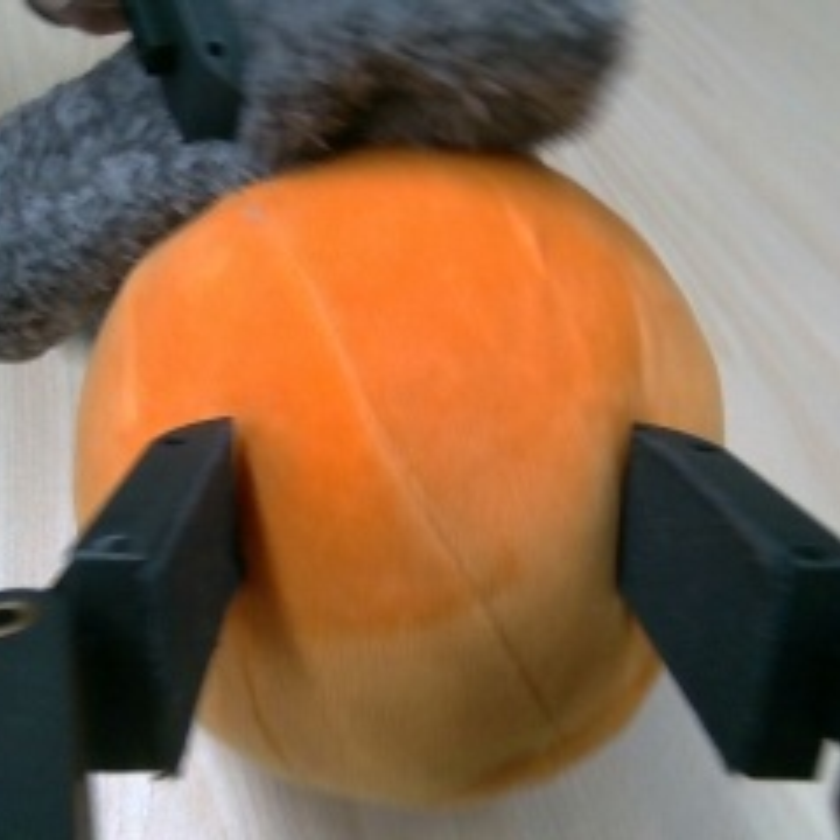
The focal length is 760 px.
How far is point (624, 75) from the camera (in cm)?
35.2
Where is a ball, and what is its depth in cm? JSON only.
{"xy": [418, 369], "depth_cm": 9.2}
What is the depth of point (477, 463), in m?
0.091
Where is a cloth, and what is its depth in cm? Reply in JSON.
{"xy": [47, 225], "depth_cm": 14.9}
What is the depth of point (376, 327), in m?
0.093
